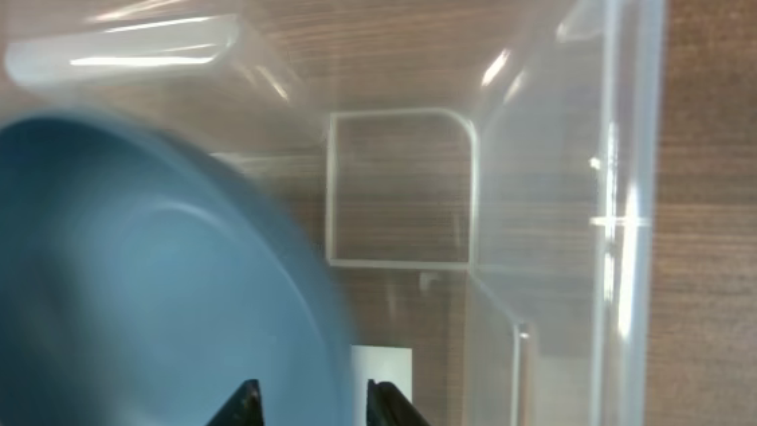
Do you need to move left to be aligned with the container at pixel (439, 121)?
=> No.
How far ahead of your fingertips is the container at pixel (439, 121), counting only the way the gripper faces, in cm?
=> Approximately 14 cm.
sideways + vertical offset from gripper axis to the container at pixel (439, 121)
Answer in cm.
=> 5 cm to the right; 4 cm up.
